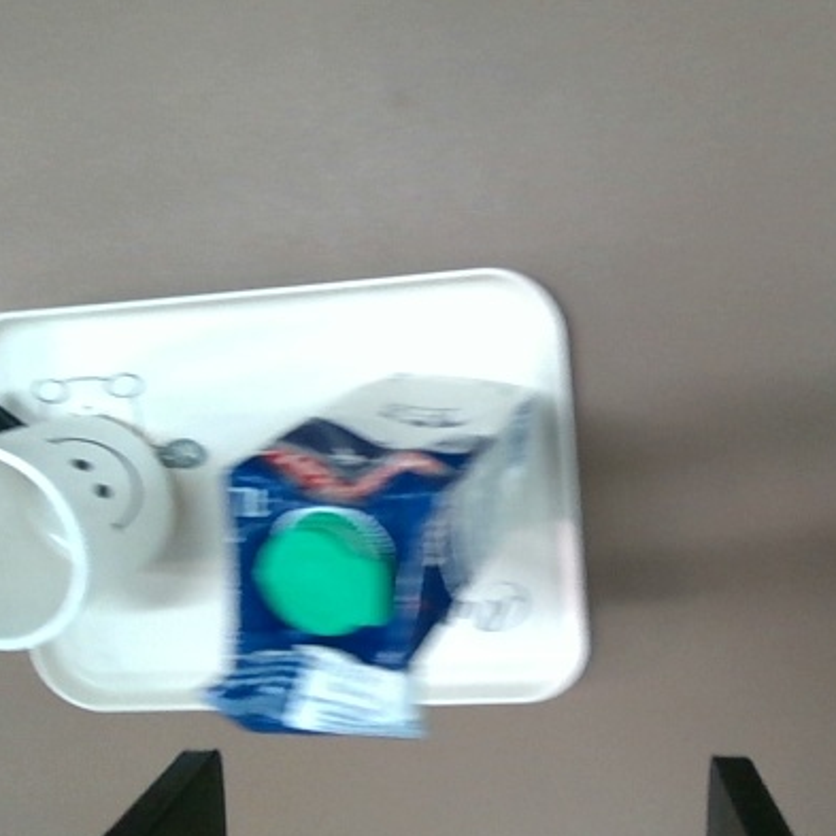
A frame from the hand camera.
Prompt: Estimate how far from the lens the cup at (9, 526) is. Report lengths in cm. Just the number.
Response: 40.8

Prompt: Looking at the gripper, is the cup at (9, 526) off to its left or its right?
Response: left

Prompt: how far left right up down to get on the tray at (213, 373)
Report lengths in cm. Just the number. Positive means right and up.
Response: [-14.5, 8.3]

Prompt: How far is the tray at (213, 373) beyond where the jaws currently end, along the gripper axis in cm? Just the number.
Response: 26.1

